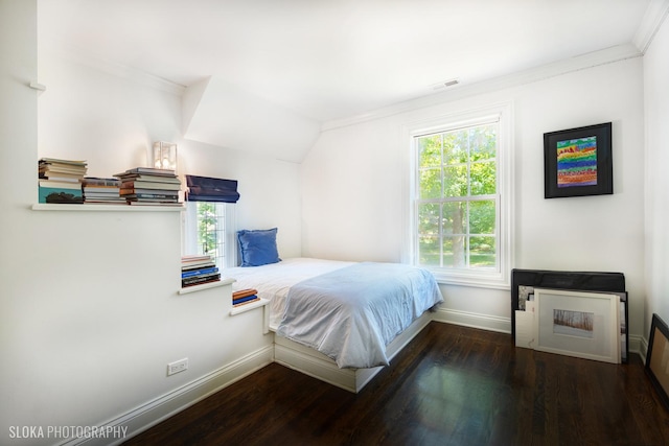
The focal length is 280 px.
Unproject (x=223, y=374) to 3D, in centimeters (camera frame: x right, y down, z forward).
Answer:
(-82, 111, 208)

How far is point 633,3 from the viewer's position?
196 cm

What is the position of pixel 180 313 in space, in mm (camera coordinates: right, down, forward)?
(-1012, 597, 1857)

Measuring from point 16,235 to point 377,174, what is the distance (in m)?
3.30

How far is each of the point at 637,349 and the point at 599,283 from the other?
2.07 feet

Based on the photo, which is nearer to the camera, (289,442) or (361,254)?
(289,442)

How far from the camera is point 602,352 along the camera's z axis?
92.6 inches

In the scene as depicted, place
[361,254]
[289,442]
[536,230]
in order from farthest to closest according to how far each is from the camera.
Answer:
[361,254] → [536,230] → [289,442]

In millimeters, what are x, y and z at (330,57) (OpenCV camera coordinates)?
(-33, -1480, 2535)

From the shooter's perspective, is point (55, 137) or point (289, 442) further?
point (55, 137)

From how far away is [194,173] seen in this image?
324cm

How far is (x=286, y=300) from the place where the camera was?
235 centimetres

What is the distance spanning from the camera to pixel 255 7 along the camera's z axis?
1.91 meters

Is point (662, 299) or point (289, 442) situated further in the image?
point (662, 299)

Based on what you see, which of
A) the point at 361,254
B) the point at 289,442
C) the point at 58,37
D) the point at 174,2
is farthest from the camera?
the point at 361,254

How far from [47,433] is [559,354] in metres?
3.55

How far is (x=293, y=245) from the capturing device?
4449 millimetres

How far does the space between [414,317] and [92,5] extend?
3379 millimetres

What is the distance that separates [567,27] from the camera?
219 cm

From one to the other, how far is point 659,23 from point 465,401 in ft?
9.92

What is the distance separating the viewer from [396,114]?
3631 millimetres

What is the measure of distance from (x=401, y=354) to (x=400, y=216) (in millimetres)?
1669

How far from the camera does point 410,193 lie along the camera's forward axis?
11.7ft
